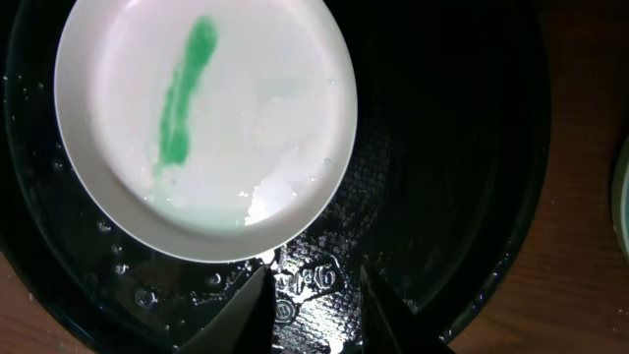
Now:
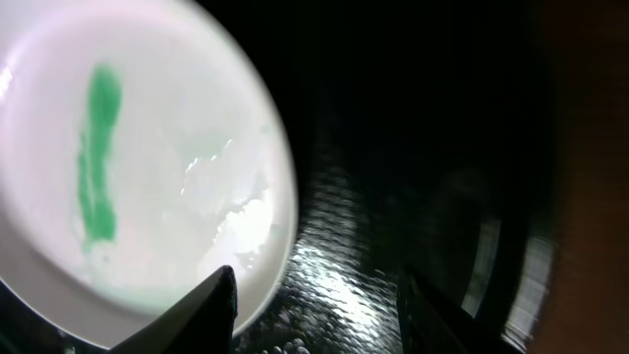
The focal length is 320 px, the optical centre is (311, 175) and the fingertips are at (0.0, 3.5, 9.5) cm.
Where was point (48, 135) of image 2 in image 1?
[145, 69]
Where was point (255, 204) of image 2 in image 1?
[313, 141]
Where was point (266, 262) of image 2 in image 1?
[314, 190]
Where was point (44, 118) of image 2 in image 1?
[145, 55]
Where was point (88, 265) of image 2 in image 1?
[156, 187]
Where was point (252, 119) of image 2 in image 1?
[322, 72]
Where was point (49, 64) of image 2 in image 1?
[160, 11]
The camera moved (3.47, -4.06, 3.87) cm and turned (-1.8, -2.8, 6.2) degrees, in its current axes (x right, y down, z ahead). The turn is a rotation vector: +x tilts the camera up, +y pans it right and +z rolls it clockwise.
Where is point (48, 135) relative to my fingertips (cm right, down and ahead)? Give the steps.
In image 1: (145, 69)
Lens distortion: small
Corrected for the turn = (145, 69) rotated by (1.8, 2.8, -6.2) degrees = (152, 78)
Disparity in x = 152 - 48 = 104 px
Pixels from centre = 152 - 311 = -159 px
Depth = (focal length * move right - pixels from centre * move ahead) / disparity = (320 * 3.47 - (-159) * 3.87) / 104 = (1110.4 - (-615.33)) / 104 = 1725.73 / 104 = 16.6 cm
Right of the camera ≈ -13.9 cm
Down from the camera ≈ -2.1 cm
From the fingertips = (right, down, depth) - fingertips = (-13.9, -2.1, 16.6) - (0.0, 3.5, 9.5) = (-13.9, -5.6, 7.1) cm
Would the fingertips close on that exact spot? no
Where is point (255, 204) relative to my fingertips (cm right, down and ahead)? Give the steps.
In image 1: (313, 141)
Lens distortion: small
Corrected for the turn = (313, 141) rotated by (1.8, 2.8, -6.2) degrees = (324, 130)
Disparity in y = 130 - 204 = -74 px
Pixels from centre = 130 - 175 = -45 px
Depth = (focal length * move down - pixels from centre * move ahead) / disparity = (320 * (-4.06) - (-45) * 3.87) / (-74) = (-1299.2 - (-174.15)) / (-74) = -1125.05 / (-74) = 15.2 cm
Right of the camera = (x - centre x) * depth / focal length = (255 - 311) * 15.2 / 320 = -2.7 cm
Down from the camera = (y - centre y) * depth / focal length = (204 - 175) * 15.2 / 320 = 1.4 cm
From the fingertips = (right, down, depth) - fingertips = (-2.7, 1.4, 15.2) - (0.0, 3.5, 9.5) = (-2.7, -2.1, 5.7) cm
Would the fingertips close on that exact spot? no
